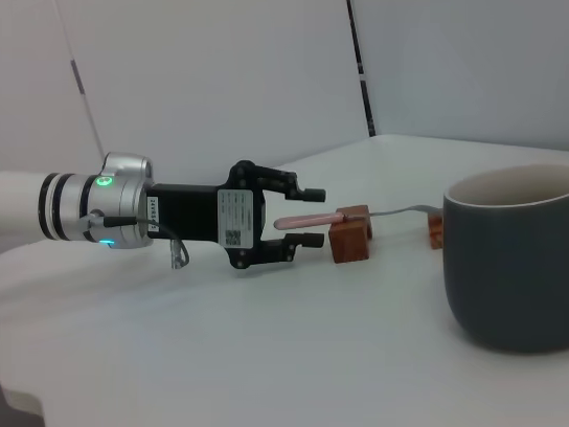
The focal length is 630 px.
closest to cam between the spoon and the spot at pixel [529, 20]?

The spoon

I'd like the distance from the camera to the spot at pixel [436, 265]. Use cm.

48.2 cm

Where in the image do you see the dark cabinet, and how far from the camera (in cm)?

Dark cabinet not visible

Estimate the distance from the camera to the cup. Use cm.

32.4 cm

